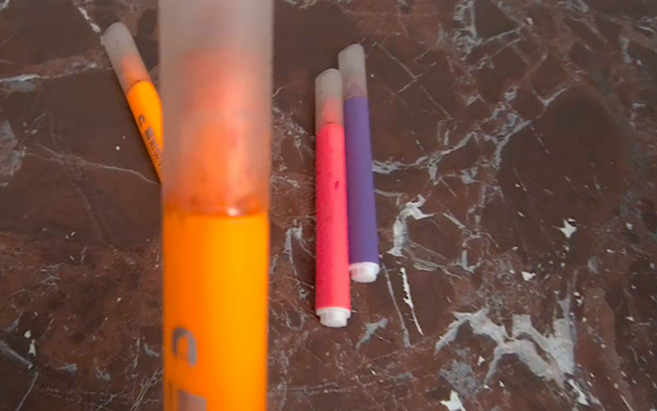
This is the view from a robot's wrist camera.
Question: Determine whether the capped orange pen @ <214, 326> is located at a distance greater than 10 cm from the camera.
Answer: no

Question: Determine whether the spot at <37, 28> is located at a distance greater than 10 cm from the camera.
Answer: yes

Question: Determine whether the spot at <14, 86> is located at a distance greater than 8 cm from the camera.
Answer: yes

Question: Determine whether the spot at <585, 352> is located at a distance greater than 51 cm from the camera.
Answer: no

Question: Determine whether the spot at <629, 22> is located at a distance greater than 80 cm from the camera.
Answer: no

